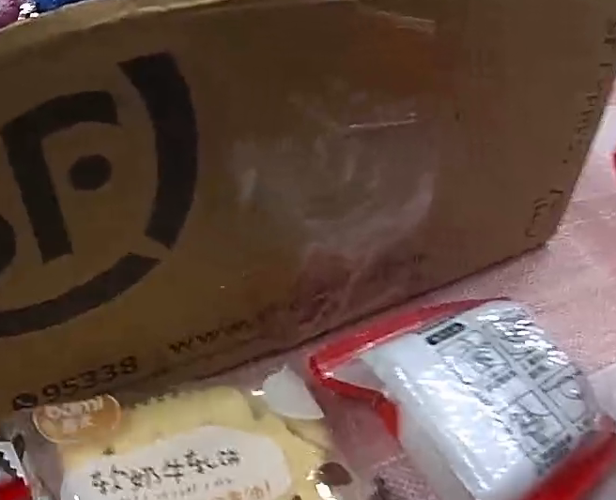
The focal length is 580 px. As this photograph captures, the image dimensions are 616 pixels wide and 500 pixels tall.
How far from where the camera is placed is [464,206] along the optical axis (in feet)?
0.625

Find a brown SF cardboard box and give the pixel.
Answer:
(224, 152)

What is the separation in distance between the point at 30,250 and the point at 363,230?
94 mm

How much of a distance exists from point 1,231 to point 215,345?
7.7cm

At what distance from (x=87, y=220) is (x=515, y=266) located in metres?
0.176

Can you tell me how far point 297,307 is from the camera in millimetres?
176

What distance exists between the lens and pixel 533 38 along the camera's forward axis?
15.5cm

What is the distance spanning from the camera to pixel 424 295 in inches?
8.42

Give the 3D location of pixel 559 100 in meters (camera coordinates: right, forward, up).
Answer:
(0.085, 0.180, 0.054)

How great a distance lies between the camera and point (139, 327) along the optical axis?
145mm

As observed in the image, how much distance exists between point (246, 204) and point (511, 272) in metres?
0.135

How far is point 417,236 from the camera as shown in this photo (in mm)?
187

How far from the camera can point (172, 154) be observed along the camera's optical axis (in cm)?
11.9

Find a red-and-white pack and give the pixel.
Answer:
(487, 415)

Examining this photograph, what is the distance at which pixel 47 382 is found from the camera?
13.6cm

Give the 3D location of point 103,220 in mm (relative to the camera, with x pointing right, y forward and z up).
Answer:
(-43, 119, 7)

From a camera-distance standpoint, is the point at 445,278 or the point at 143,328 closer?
the point at 143,328
